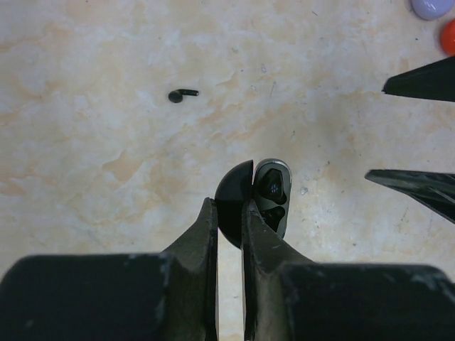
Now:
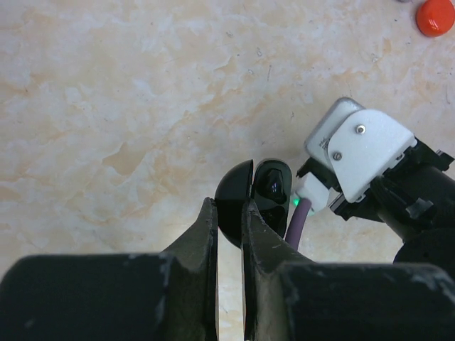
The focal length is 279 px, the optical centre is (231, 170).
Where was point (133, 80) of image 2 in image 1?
[137, 91]
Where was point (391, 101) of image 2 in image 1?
[404, 125]
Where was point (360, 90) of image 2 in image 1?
[369, 111]
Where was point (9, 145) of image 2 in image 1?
[21, 145]
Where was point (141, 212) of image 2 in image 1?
[133, 218]
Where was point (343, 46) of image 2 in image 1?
[355, 65]
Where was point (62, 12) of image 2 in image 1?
[78, 26]
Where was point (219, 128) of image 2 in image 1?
[216, 142]
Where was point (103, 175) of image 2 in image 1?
[102, 179]
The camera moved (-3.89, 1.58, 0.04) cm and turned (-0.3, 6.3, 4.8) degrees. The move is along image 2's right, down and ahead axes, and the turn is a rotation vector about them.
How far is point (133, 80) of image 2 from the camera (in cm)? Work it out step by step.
In image 1: (137, 91)
Lens distortion: small
Corrected for the turn = (137, 91) rotated by (0.3, -6.3, -4.8) degrees = (94, 96)
Shift in x = 94 - 133 = -39 px
Pixels from centre = 94 - 231 = -137 px
Depth = (focal length * move right - pixels from centre * move ahead) / shift = (279 * (-3.89) - (-137) * 0.04) / (-39) = (-1085.31 - (-5.48)) / (-39) = -1079.83 / (-39) = 27.7 cm
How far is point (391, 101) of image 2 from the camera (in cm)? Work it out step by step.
In image 1: (404, 125)
Lens distortion: small
Corrected for the turn = (404, 125) rotated by (0.3, -6.3, -4.8) degrees = (360, 114)
Shift in x = 360 - 391 = -31 px
Pixels from centre = 360 - 231 = 129 px
Depth = (focal length * move right - pixels from centre * move ahead) / shift = (279 * (-3.89) - 129 * 0.04) / (-31) = (-1085.31 - 5.16) / (-31) = -1090.47 / (-31) = 35.2 cm
